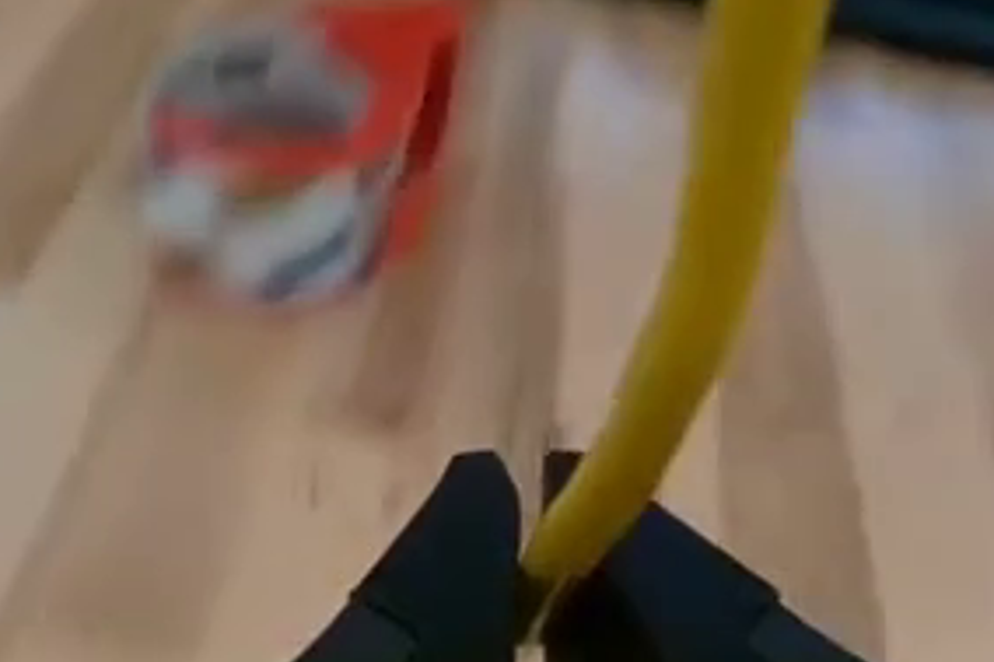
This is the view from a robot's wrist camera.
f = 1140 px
The red tape dispenser near [299, 106] has a width of 9.1 cm.
The distance between the lens and the red tape dispenser near [299, 106] is 38.8 cm.
